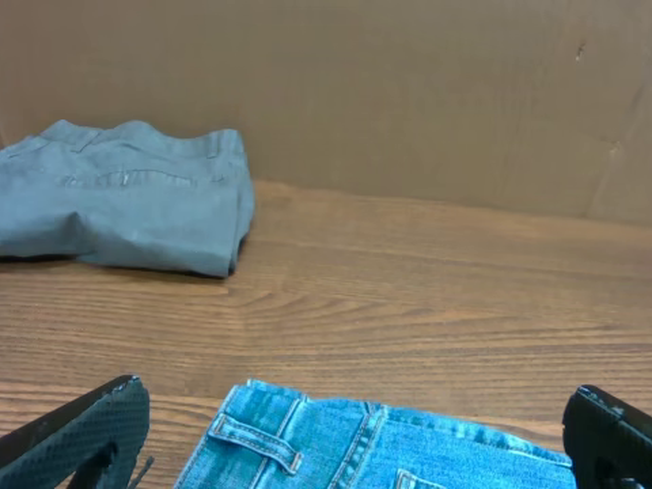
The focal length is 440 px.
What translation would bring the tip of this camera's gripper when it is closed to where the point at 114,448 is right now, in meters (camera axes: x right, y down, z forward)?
(-0.047, 0.005, -0.008)

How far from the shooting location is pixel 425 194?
612mm

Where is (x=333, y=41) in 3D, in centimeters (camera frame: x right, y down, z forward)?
(0.9, -23.6, 51.3)

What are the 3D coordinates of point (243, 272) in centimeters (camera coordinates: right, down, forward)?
(-7.7, 2.6, 42.5)

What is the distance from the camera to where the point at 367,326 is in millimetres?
370

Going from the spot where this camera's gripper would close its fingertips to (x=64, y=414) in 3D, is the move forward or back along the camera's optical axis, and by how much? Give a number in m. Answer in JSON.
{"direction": "back", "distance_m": 0.019}

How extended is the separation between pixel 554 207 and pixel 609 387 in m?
0.346

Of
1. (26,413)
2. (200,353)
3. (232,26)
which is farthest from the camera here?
(232,26)

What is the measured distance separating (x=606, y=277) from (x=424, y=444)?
34.1 centimetres

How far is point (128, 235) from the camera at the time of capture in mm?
387

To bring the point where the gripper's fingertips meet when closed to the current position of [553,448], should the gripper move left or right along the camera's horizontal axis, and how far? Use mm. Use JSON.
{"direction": "right", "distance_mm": 143}

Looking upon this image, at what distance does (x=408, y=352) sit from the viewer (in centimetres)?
34.8

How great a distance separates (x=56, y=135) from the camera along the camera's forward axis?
1.788 ft

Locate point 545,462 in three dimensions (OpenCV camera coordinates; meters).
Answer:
(0.136, 0.135, 0.261)

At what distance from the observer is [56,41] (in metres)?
0.535

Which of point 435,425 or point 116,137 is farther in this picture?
point 116,137

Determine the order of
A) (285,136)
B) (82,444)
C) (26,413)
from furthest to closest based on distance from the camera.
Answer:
(285,136) > (26,413) > (82,444)

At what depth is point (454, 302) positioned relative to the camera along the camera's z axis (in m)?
0.412

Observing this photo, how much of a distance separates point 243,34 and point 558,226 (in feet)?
1.550

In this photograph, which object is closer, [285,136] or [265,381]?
[265,381]

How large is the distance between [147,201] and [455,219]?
1.198 ft

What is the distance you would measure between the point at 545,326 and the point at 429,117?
0.974ft

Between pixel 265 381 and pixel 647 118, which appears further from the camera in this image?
pixel 647 118

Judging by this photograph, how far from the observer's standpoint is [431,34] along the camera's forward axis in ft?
1.647

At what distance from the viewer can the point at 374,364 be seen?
1.092 ft

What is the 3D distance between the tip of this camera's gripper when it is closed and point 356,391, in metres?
0.226

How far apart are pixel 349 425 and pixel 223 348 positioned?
0.115 metres
